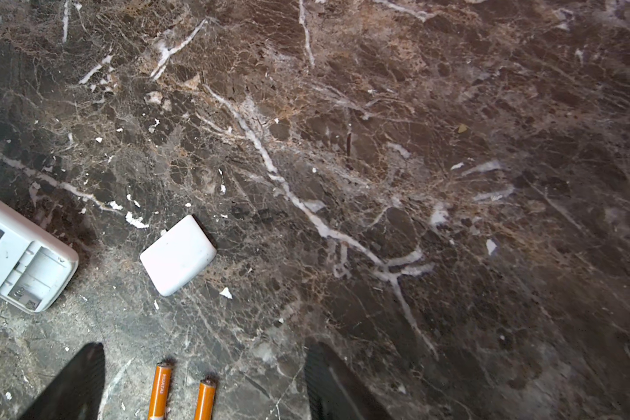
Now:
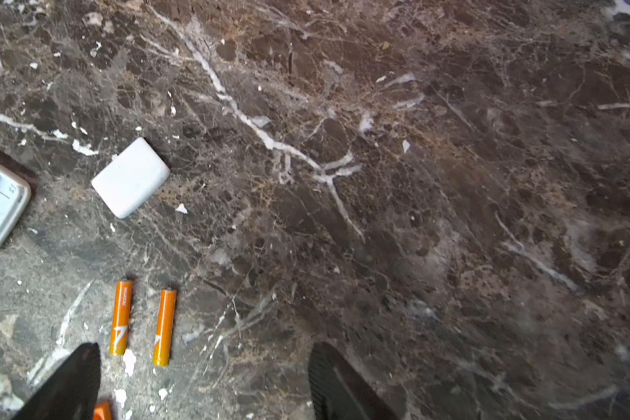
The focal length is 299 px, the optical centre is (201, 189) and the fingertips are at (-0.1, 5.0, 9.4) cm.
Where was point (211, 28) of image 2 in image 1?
[265, 107]
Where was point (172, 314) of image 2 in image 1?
[210, 410]
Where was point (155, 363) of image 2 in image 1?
out of view
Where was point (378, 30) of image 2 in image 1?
[453, 111]
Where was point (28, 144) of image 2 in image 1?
[87, 213]
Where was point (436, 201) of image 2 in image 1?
[535, 320]
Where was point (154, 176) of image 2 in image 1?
[200, 256]
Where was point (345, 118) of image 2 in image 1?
[413, 208]
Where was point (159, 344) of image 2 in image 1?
out of view
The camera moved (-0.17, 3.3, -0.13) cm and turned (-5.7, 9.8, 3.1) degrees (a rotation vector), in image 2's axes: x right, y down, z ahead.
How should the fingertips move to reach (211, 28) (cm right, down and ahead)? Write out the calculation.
Match in image 1: (265, 107)
Lens distortion: small, but non-square pixels can throw off triangulation
Depth by eye ≈ 23.5 cm
Right of the camera ≈ 0.8 cm
Down from the camera ≈ -11.9 cm
From the fingertips = (right, down, depth) - fingertips = (0.8, -11.9, 23.5) - (-0.1, 5.0, 9.4) = (0.9, -16.9, 14.1) cm
Between the fingers? no
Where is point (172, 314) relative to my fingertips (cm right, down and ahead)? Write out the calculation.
Match in image 1: (210, 410)
Lens distortion: small
With the camera's turn undone = (210, 410) rotated by (5.7, -9.8, -3.1) degrees = (170, 369)
Disparity in y = 369 - 314 = 55 px
Pixels from centre = 369 - 189 = 180 px
Depth = (focal length · move down - pixels from centre · move ahead) / disparity = (299 · 3.3 - 180 · (-0.13)) / 55 = (986.7 - (-23.4)) / 55 = 1010.1 / 55 = 18.4 cm
Right of the camera ≈ -1.8 cm
Down from the camera ≈ 7.2 cm
From the fingertips = (right, down, depth) - fingertips = (-1.8, 7.2, 18.4) - (-0.1, 5.0, 9.4) = (-1.7, 2.2, 9.0) cm
Between the fingers? no
